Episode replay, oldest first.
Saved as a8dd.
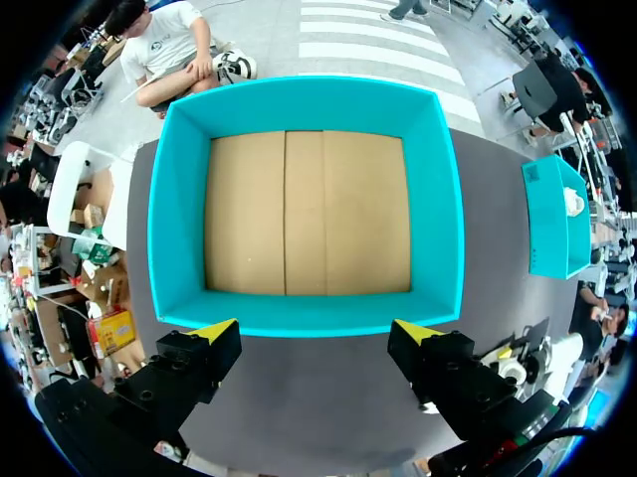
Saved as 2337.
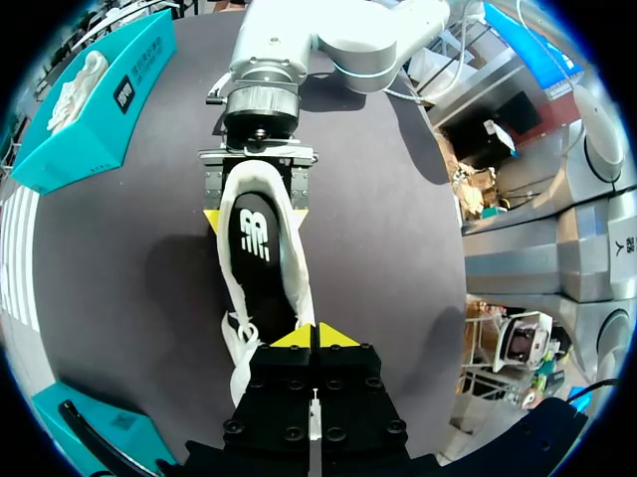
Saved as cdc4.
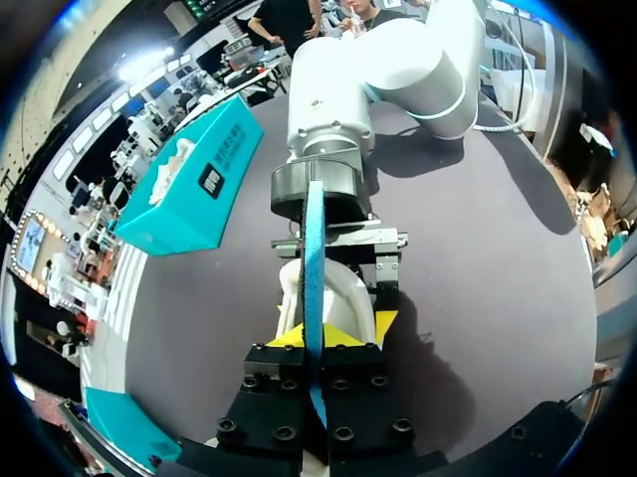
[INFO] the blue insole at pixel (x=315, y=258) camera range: 3.3 inches.
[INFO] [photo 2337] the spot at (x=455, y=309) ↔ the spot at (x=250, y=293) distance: 15.6 inches.
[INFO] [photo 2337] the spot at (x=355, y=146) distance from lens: 13.0 inches.
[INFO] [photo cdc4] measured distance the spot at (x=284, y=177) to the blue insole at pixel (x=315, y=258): 3.1 inches.
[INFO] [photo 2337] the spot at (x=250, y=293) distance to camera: 9.0 inches.
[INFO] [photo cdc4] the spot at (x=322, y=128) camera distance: 6.9 inches.
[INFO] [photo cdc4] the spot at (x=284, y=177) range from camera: 5.5 inches.
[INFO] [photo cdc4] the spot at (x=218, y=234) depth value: 14.0 inches.
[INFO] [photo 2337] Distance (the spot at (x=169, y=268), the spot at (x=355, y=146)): 13.4 inches.
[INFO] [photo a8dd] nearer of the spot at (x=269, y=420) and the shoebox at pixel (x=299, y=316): The shoebox at pixel (x=299, y=316).
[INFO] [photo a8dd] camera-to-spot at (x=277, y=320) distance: 8.9 inches.
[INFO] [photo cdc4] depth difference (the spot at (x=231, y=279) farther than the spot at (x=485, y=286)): 5.1 inches.
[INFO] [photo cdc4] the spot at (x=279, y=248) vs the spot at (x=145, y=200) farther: The spot at (x=145, y=200).
